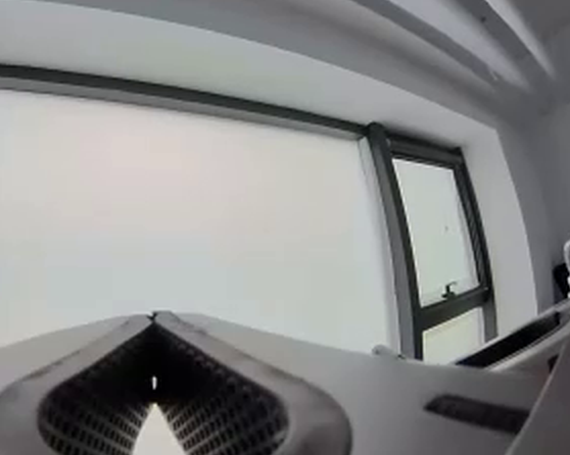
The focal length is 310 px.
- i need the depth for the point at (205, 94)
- 39.4 in
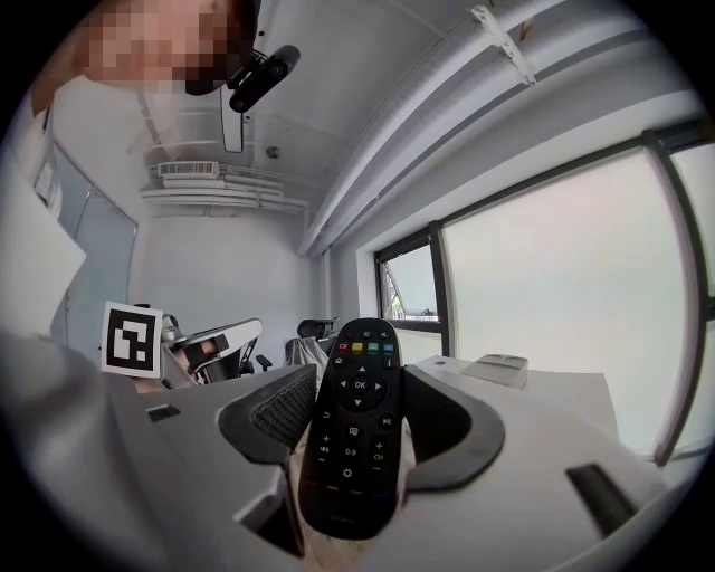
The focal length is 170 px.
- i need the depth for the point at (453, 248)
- 49.3 in
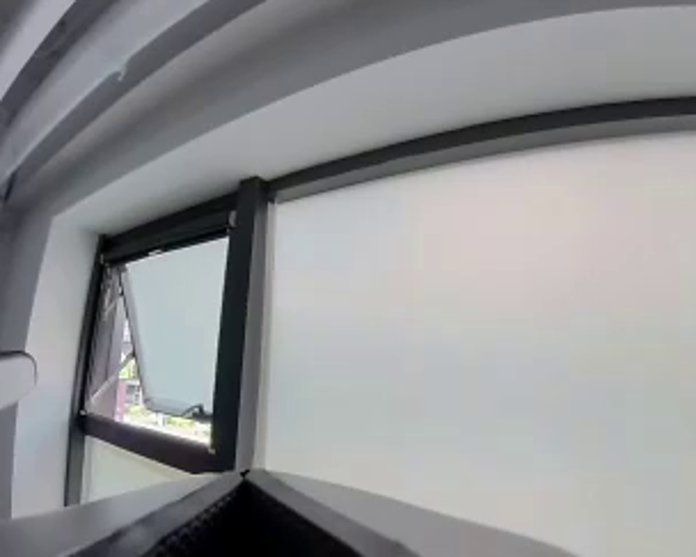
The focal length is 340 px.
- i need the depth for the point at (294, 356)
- 36.9 in
